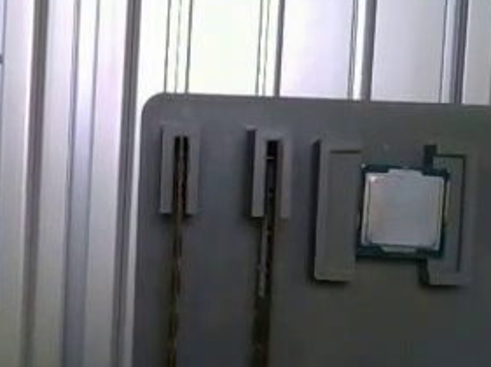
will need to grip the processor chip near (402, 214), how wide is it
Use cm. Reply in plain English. Width-wise, the processor chip near (402, 214) comes in at 3.4 cm.
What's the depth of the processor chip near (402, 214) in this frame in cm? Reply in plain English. In this image, the depth of the processor chip near (402, 214) is roughly 27.8 cm.
